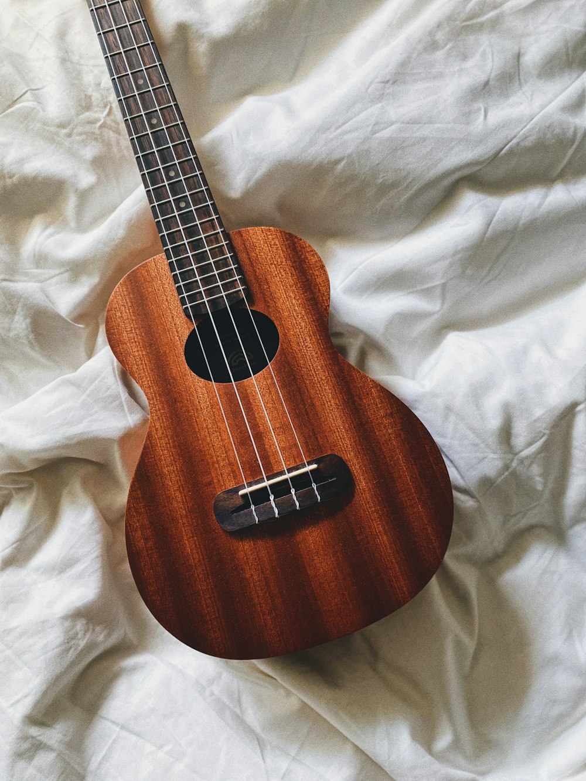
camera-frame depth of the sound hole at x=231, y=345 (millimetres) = 548
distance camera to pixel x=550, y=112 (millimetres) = 564
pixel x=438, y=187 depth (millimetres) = 577
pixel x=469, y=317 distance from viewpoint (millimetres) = 580
